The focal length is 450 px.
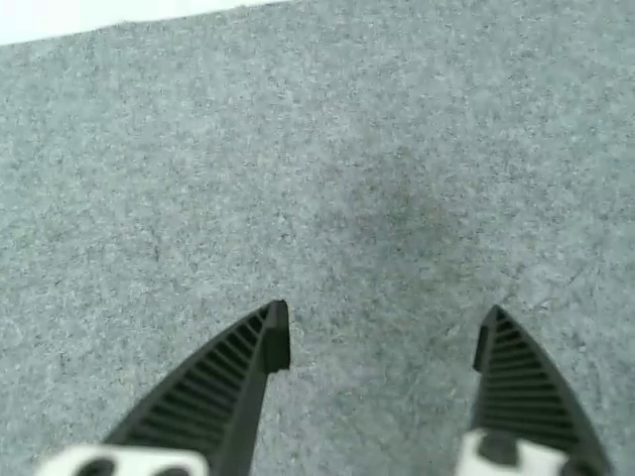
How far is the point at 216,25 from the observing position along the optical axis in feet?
1.325

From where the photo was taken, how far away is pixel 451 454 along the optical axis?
301 millimetres

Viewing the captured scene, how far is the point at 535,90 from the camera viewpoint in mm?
380

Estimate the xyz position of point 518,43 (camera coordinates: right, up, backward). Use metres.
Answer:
(0.177, 0.173, -0.394)

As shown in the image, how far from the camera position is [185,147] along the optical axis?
0.370 metres

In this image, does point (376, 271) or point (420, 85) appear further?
point (420, 85)

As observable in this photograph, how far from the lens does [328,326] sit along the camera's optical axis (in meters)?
0.326

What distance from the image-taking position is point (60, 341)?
32.7 cm

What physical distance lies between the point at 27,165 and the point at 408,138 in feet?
1.027

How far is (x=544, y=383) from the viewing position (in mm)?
93

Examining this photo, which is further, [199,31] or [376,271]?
[199,31]

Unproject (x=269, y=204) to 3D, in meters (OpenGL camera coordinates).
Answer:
(-0.037, 0.028, -0.354)

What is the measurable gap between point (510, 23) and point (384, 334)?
29.9cm

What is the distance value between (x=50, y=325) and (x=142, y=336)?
0.070 meters

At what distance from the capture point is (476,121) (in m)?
0.373

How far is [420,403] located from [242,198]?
201 millimetres

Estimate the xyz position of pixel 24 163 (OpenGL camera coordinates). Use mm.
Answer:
(-239, 63, -369)

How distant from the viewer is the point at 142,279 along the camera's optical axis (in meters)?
0.338

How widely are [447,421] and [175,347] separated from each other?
0.198 meters

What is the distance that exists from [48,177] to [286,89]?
8.17 inches

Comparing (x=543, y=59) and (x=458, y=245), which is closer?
(x=458, y=245)
